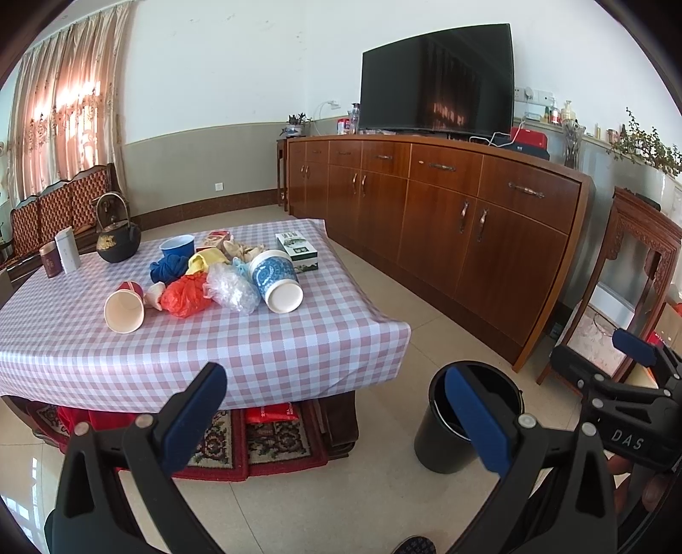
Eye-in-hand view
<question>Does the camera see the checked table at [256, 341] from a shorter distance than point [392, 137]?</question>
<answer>Yes</answer>
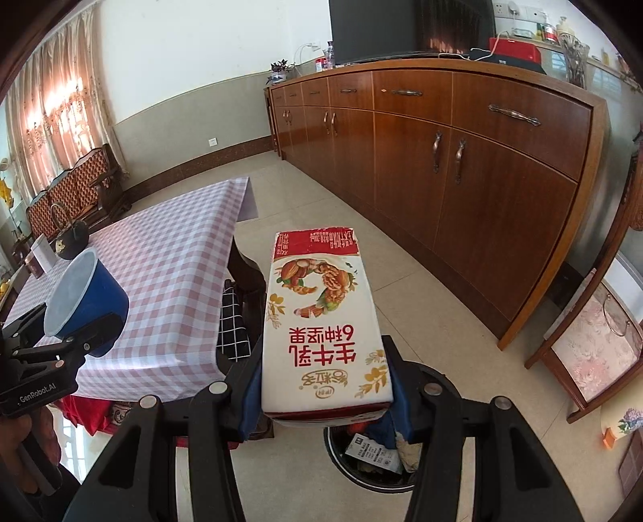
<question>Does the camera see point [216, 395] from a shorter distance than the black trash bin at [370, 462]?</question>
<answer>Yes</answer>
